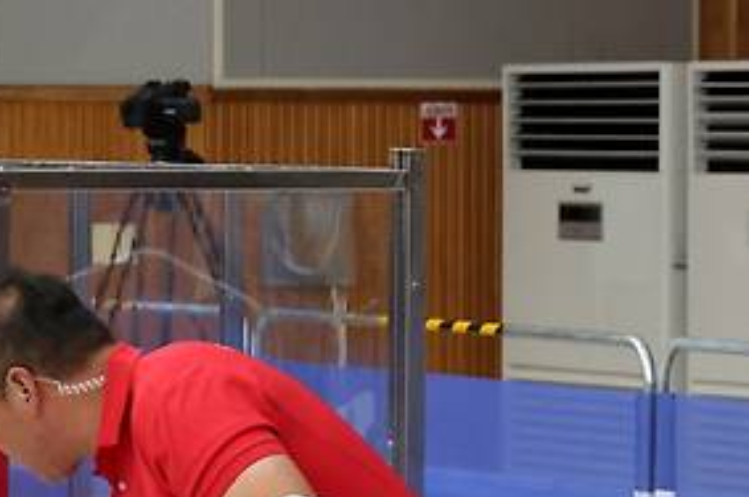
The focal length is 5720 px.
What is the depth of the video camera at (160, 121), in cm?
1502.8
